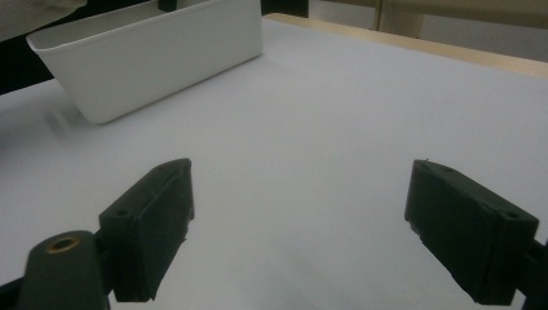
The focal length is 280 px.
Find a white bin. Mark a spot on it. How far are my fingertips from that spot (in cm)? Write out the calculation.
Where the fingertips would meet: at (295, 171), depth ~ 11.2 cm
White bin: at (160, 53), depth ~ 33.5 cm
Ahead = object depth - fingertip depth = 33.5 - 11.2 = 22.3 cm
Right of the fingertips ~ -14.4 cm
Down from the fingertips ~ -12.8 cm
Straight-line distance = sqrt(ahead**2 + right**2 + down**2) = sqrt(22.3**2 + (-14.4)**2 + (-12.8)**2) = 29.5 cm
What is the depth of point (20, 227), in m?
0.228
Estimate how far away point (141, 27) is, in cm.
30.9
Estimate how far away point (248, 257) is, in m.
0.188
